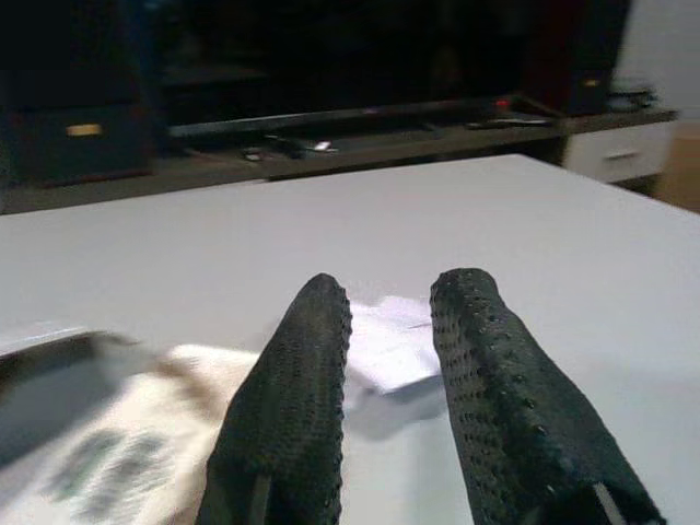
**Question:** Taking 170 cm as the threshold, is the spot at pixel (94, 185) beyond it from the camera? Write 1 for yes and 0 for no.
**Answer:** 0

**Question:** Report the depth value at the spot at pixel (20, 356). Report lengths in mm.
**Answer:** 219 mm

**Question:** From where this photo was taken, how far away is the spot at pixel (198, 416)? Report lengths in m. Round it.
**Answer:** 0.18 m

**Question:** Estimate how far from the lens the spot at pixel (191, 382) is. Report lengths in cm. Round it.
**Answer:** 20 cm

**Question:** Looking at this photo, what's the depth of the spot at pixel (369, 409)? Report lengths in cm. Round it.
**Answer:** 22 cm

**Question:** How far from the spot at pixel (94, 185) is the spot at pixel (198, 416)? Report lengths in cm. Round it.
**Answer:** 92 cm

